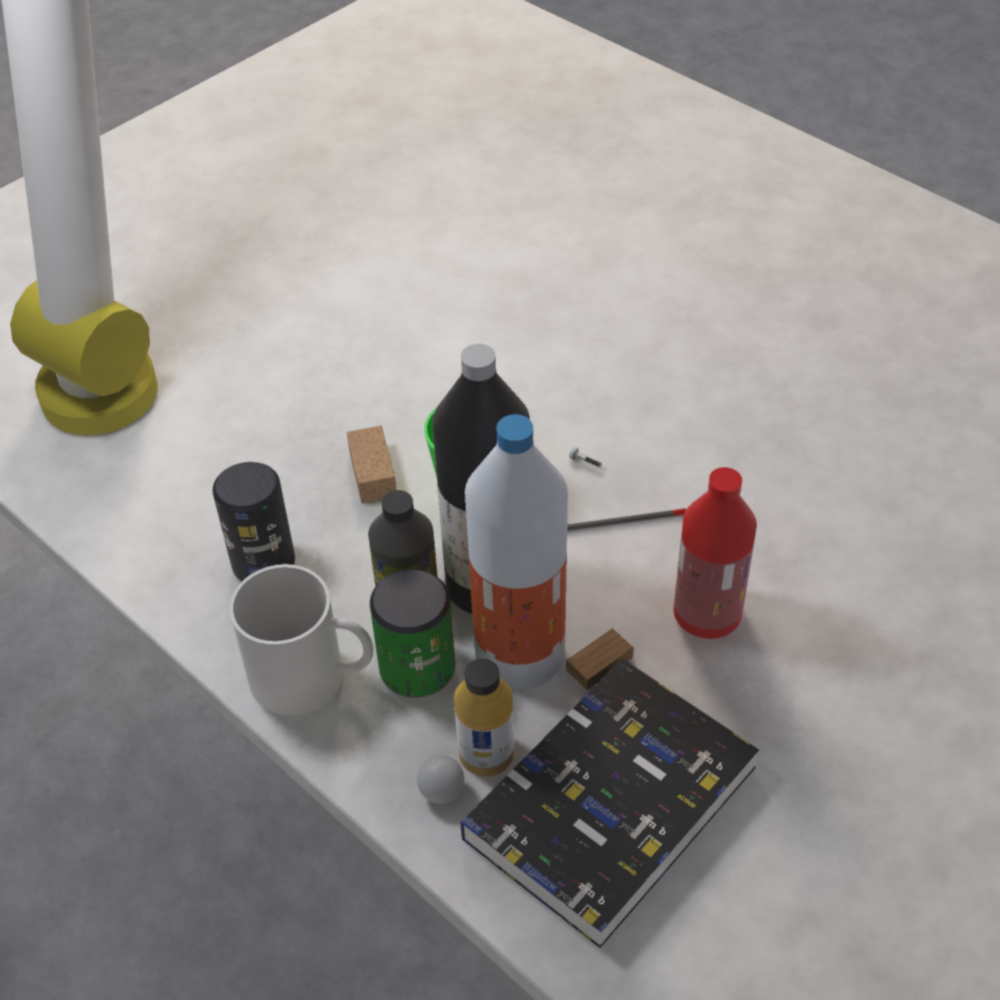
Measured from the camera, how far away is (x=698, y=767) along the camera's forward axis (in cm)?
129.2

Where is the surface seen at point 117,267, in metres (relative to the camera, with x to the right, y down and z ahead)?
(-0.480, -0.292, 1.826)

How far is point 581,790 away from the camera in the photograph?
50.36 inches

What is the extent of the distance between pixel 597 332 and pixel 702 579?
0.46 meters

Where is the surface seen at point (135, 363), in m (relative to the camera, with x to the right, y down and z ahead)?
(-0.404, -0.151, 1.612)

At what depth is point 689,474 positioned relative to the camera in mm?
1569

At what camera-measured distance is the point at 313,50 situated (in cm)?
215.2

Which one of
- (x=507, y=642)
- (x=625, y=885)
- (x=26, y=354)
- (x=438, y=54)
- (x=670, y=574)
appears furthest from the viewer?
(x=438, y=54)

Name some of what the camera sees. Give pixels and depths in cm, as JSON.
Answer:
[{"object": "block", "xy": [598, 658], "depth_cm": 138.9}]

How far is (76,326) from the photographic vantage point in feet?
5.06

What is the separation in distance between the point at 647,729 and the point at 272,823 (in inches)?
46.36

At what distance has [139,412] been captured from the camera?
1.64m

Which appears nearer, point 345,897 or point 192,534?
point 192,534

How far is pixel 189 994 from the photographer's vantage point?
84.76 inches

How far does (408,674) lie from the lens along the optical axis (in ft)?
4.44

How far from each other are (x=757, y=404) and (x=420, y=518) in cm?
46.5

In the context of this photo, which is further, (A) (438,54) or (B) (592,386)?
(A) (438,54)

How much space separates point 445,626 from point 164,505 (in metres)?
0.40
